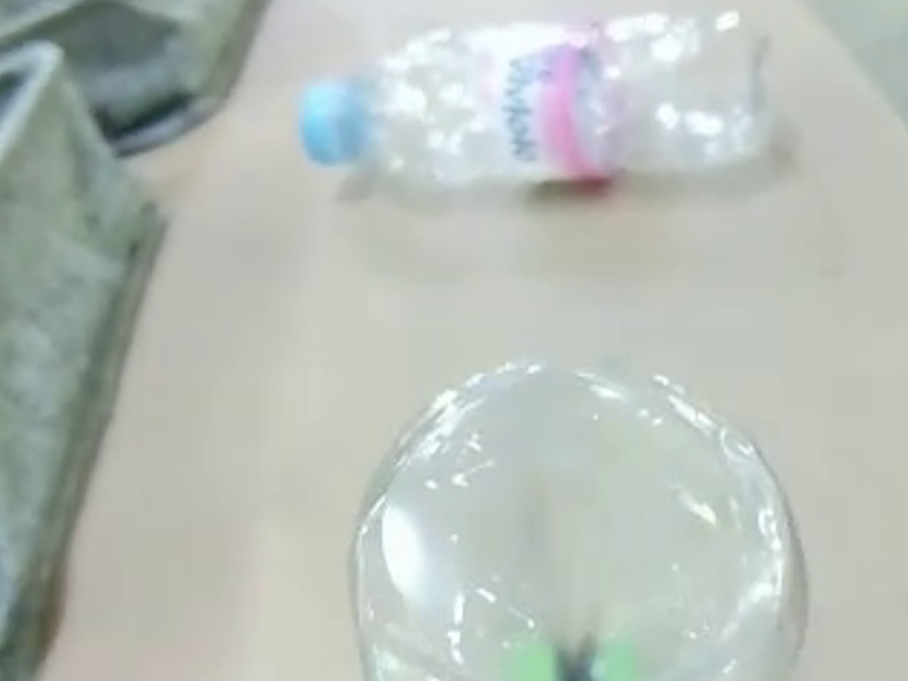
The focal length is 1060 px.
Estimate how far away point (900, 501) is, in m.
0.23
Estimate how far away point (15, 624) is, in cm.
25.6
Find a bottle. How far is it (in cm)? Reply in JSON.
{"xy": [630, 96], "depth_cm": 32.7}
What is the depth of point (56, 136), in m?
0.34
